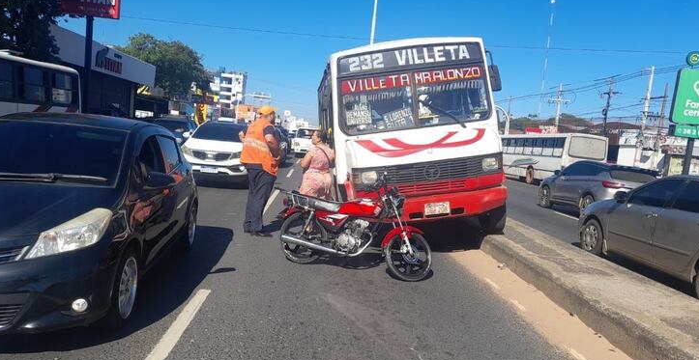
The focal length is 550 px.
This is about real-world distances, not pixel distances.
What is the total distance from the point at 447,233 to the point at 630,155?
143 feet

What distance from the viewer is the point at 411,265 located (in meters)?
6.17

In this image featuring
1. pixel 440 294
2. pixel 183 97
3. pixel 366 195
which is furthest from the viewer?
pixel 183 97

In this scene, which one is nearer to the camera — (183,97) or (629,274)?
(629,274)

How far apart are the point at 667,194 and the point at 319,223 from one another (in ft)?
14.8

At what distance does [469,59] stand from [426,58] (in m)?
0.63

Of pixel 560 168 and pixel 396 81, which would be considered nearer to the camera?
pixel 396 81

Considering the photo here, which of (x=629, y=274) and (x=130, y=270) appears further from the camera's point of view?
(x=629, y=274)

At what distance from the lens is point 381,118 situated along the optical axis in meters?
7.69

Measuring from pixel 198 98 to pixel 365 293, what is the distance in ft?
203

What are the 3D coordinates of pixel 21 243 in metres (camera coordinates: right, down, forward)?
(-2.05, 0.40, 3.44)

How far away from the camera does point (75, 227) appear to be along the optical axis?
365 centimetres

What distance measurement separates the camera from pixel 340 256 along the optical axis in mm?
6426

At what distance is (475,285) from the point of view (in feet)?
20.4

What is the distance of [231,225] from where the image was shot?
29.3 feet

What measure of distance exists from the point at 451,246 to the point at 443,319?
3.48 m

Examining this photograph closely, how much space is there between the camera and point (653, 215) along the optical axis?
709cm

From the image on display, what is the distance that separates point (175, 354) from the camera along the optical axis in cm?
379

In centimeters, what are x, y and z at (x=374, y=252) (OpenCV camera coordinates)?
(34, 99, 754)

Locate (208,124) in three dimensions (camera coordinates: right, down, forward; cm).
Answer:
(-389, -152, 1516)

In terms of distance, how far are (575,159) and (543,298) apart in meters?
22.7

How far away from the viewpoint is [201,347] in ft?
12.9

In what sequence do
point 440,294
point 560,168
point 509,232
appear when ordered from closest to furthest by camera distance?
point 440,294, point 509,232, point 560,168
